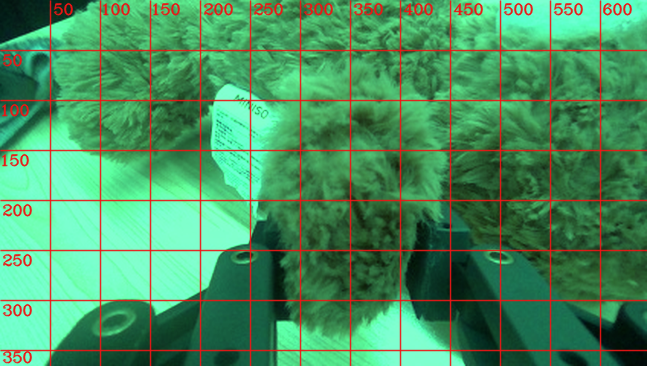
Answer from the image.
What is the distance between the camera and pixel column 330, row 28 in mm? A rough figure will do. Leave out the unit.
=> 121
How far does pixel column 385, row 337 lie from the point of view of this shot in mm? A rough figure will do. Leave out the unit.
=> 145
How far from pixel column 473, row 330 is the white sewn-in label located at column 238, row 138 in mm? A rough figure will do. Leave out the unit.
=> 118
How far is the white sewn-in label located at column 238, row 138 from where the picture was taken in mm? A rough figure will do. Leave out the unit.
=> 148
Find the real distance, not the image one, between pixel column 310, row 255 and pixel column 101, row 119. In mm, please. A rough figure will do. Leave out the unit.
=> 172
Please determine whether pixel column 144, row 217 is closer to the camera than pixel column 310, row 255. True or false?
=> false
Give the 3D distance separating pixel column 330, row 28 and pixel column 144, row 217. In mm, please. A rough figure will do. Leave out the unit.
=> 155
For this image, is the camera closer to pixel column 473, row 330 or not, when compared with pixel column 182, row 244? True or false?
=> true
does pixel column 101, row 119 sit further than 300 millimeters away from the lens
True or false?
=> false
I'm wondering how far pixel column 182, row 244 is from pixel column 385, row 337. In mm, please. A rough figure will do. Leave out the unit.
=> 117
